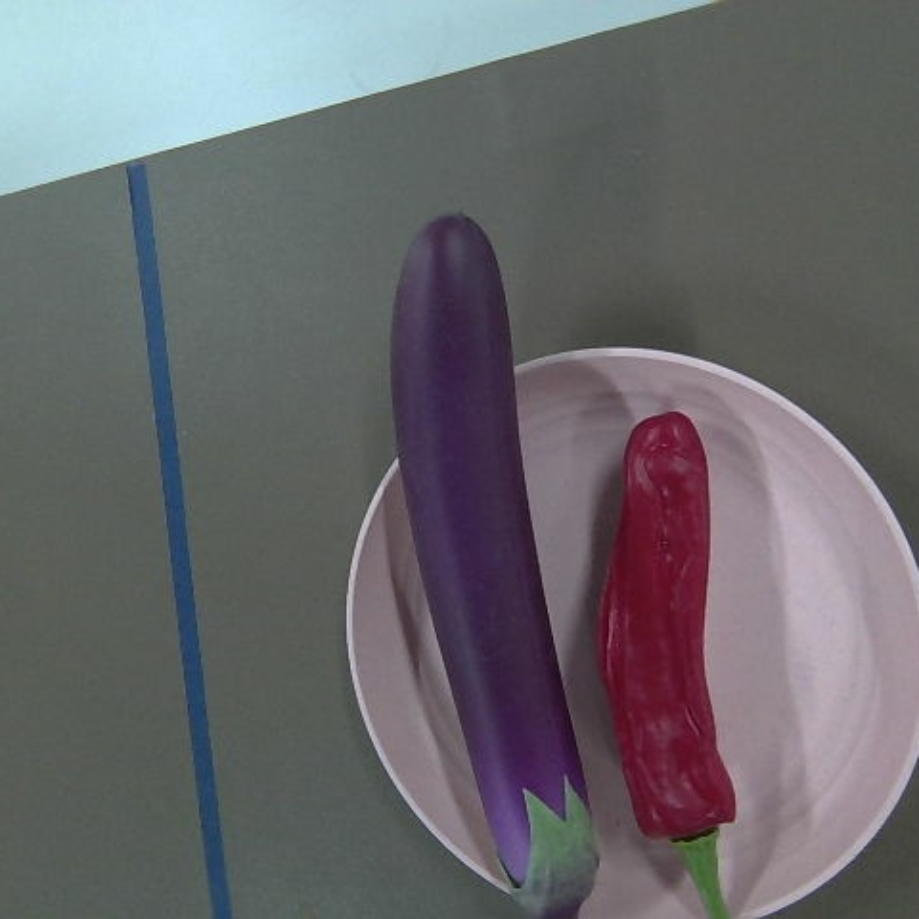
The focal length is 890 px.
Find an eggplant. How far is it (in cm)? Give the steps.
Pixel: (452, 355)
Edge pixels: (422, 580), (537, 561)
Size in pixels = sqrt((537 - 422)**2 + (580 - 561)**2) = 117 px
Physical size ~ 3.9 cm
Depth = focal length * physical size / size in pixels = 890 * 3.9 / 117 = 29.7 cm
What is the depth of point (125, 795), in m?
0.41
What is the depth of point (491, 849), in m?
0.33
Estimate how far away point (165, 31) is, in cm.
49.4
